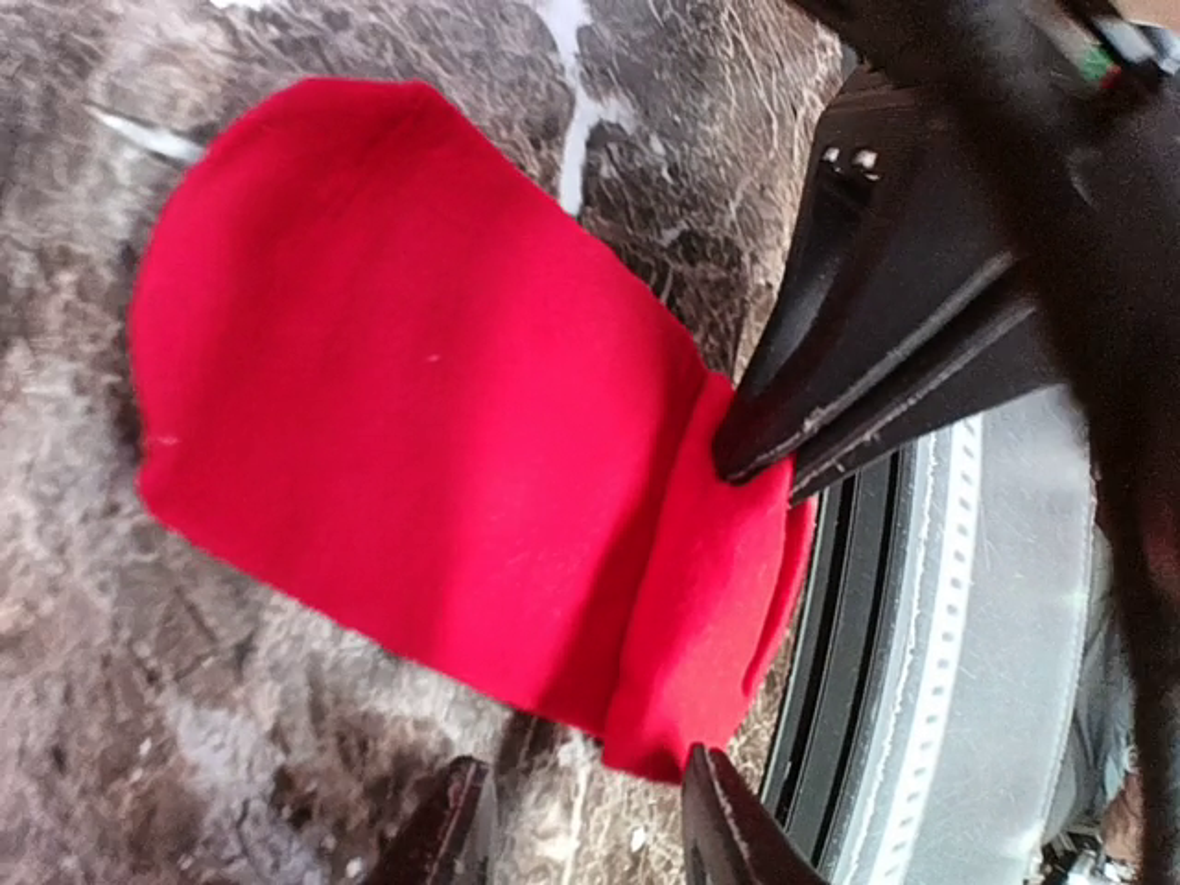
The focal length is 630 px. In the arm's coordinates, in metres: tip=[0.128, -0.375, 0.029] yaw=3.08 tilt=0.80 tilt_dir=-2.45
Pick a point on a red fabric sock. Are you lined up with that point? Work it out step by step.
Red fabric sock: pixel (424, 413)
Spot straight below the gripper: (522, 741)
Gap right in the picture ≈ -0.020 m
Gap up in the picture ≈ 0.057 m
Picture right, in the arm's axes = (cos(yaw), sin(yaw)) = (cos(3.08), sin(3.08)) = (-0.998, 0.062)
Picture up, in the arm's axes = (-sin(yaw), cos(yaw)) = (-0.062, -0.998)
Move = gap right × picture right + gap up × picture up = -0.020 × (-0.998, 0.062) + 0.057 × (-0.062, -0.998) = (0.016, -0.058) m
New position = tip + move = (0.128, -0.375) + (0.016, -0.058) = (0.144, -0.433) m
Distance to move = √(0.016² + (-0.058)²) = 0.060 m
Lined up (within 0.02 m)? 0.060 ≥ 0.02, so no
